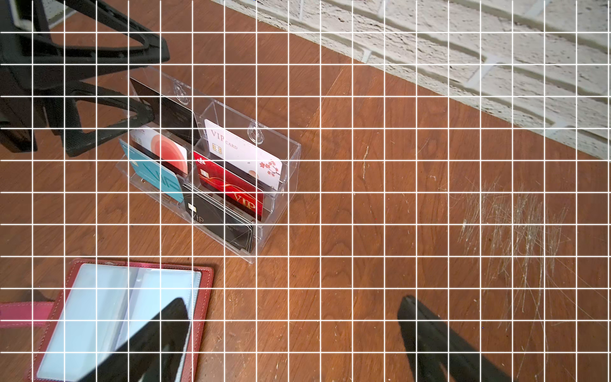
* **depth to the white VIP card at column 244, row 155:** 0.21m
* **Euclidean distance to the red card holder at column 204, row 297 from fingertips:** 0.17m
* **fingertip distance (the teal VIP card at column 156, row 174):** 0.23m
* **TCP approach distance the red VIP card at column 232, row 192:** 0.14m
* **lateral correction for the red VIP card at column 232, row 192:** Left
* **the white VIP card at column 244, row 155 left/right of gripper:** Left
